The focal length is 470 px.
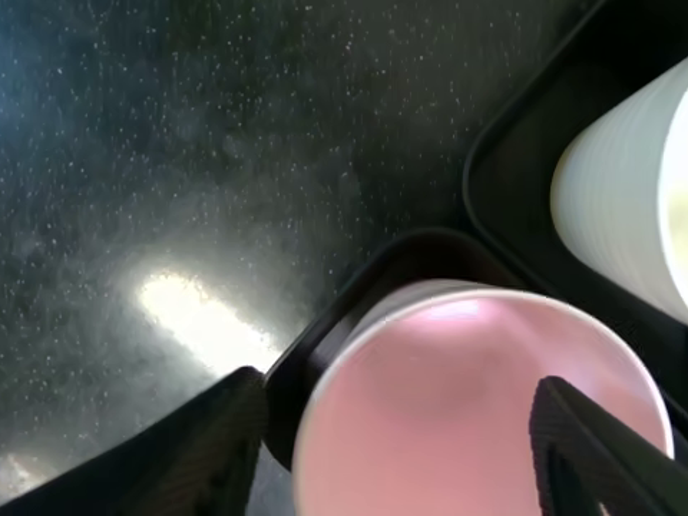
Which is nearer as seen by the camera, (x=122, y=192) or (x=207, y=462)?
(x=207, y=462)

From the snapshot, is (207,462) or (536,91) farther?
(536,91)

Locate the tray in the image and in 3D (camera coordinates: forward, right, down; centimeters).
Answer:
(502, 144), at (16.8, 5.9, -4.2)

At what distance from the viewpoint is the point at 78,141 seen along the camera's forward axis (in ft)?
0.582

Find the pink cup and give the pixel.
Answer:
(479, 394)

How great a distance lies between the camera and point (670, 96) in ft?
0.302

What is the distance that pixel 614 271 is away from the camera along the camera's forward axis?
12.4cm

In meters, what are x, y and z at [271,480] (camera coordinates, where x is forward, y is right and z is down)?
(0.183, -0.028, 0.087)

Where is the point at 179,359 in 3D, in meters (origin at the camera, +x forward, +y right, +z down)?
(0.181, -0.062, 0.038)

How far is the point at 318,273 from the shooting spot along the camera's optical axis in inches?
6.96

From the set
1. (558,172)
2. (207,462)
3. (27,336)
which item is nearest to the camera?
(207,462)

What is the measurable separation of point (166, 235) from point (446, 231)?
104 millimetres

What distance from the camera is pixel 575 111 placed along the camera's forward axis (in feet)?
0.539

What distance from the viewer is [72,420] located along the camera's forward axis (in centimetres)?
18.4

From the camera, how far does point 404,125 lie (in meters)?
0.172

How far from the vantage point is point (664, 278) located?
90mm

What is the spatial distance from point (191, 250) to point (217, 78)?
0.064 metres

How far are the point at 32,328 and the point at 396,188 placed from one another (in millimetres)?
147

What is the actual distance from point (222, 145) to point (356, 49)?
6.1 centimetres
